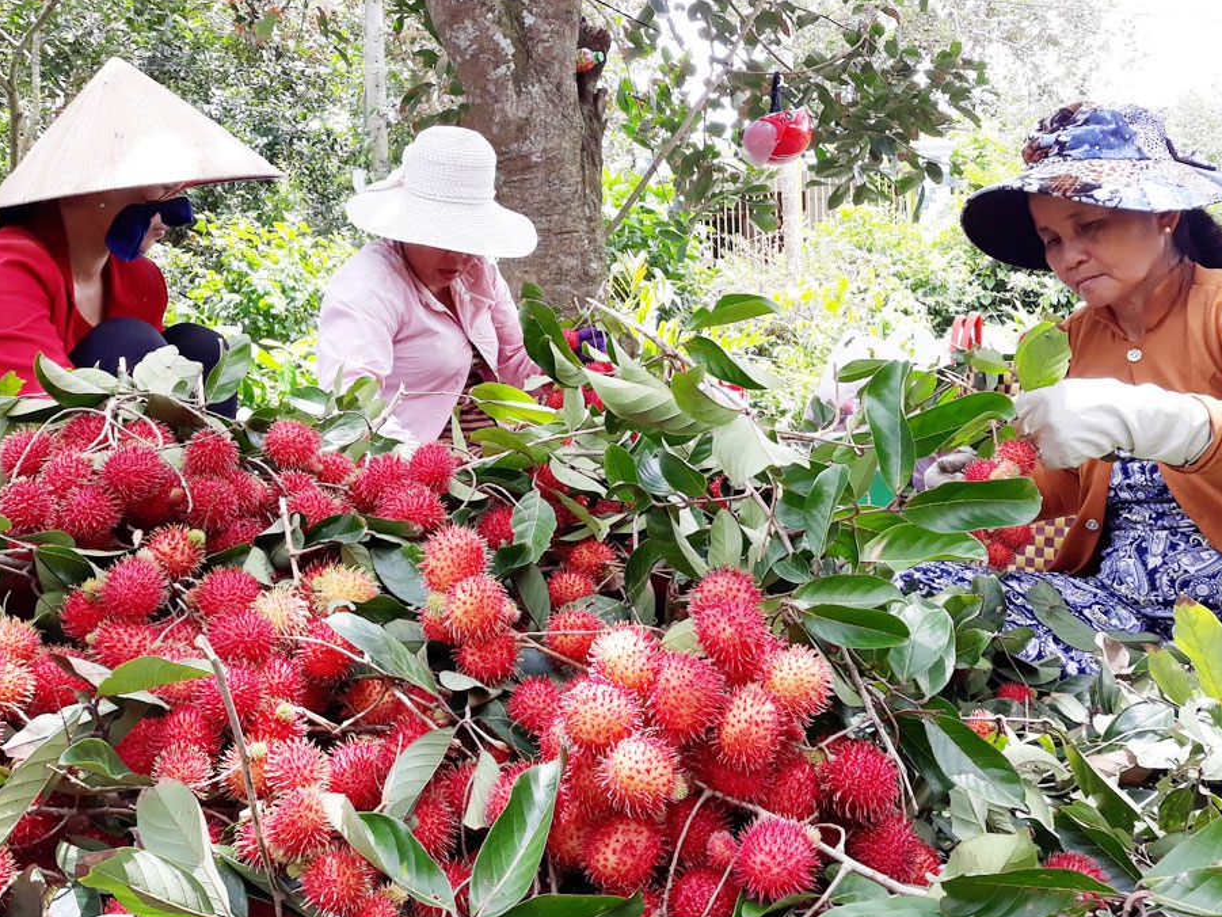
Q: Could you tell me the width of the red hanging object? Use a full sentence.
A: The span of the red hanging object from edge to edge is 0.4 feet.
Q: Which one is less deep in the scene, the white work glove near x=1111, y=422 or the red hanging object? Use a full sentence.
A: Between the white work glove near x=1111, y=422 and the red hanging object, the one closer to the camera is the white work glove.
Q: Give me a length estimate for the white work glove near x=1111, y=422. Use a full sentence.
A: The length of the white work glove near x=1111, y=422 is about 0.7 feet.
